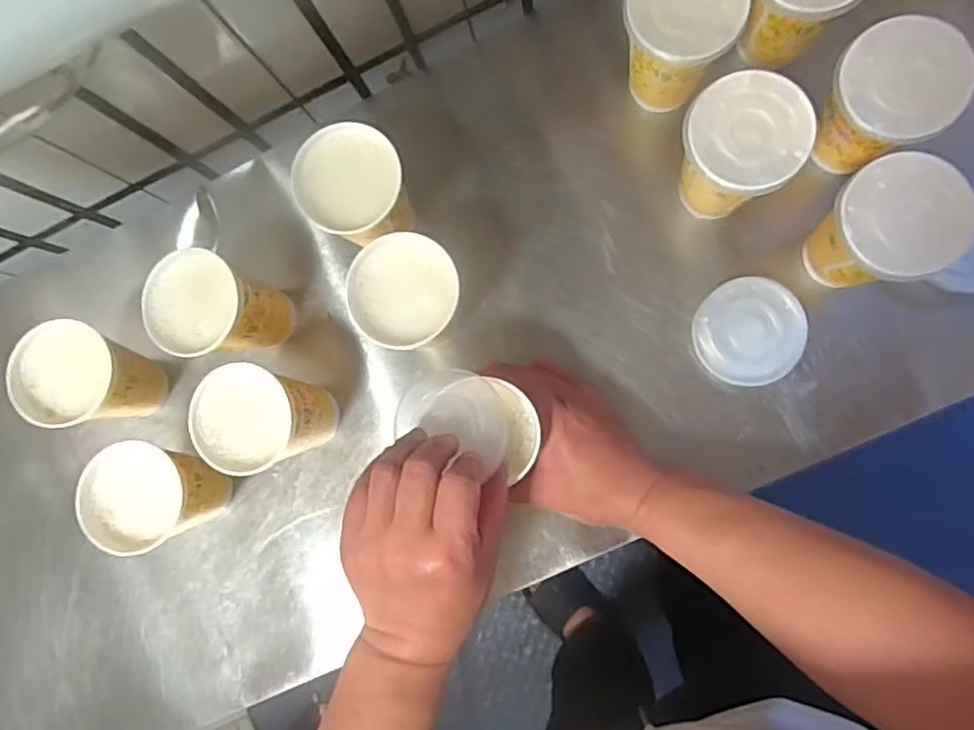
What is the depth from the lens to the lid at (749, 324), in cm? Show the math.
Opposite edges: (690, 331), (808, 331)
True size parallel to the image plane ≈ 9.1 cm
Size in pixels = 808 − 690 = 118 px
Focal length ≈ 660 px
Distance = focal length × true size ÷ size in pixels = 660 × 9.1 ÷ 118 = 50.9 cm
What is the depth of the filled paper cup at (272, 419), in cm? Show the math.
Opposite edges: (187, 419), (338, 419)
True size parallel to the image plane ≈ 11.6 cm
Size in pixels = 338 − 187 = 151 px
Distance = focal length × true size ÷ size in pixels = 660 × 11.6 ÷ 151 = 50.7 cm
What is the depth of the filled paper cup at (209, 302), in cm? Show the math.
Opposite edges: (141, 305), (294, 305)
True size parallel to the image plane ≈ 12.1 cm
Size in pixels = 294 − 141 = 153 px
Distance = focal length × true size ÷ size in pixels = 660 × 12.1 ÷ 153 = 52.2 cm
